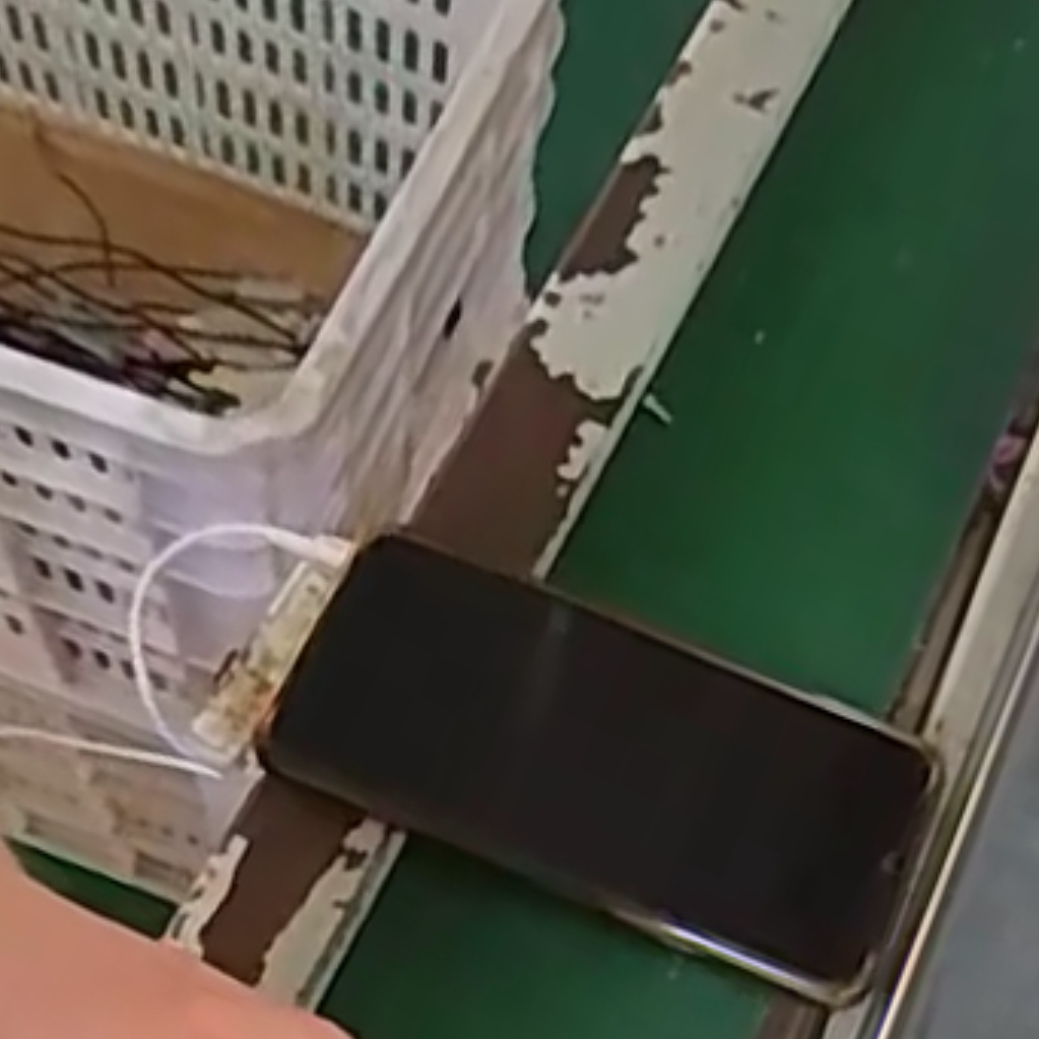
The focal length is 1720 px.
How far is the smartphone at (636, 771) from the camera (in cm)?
43.6
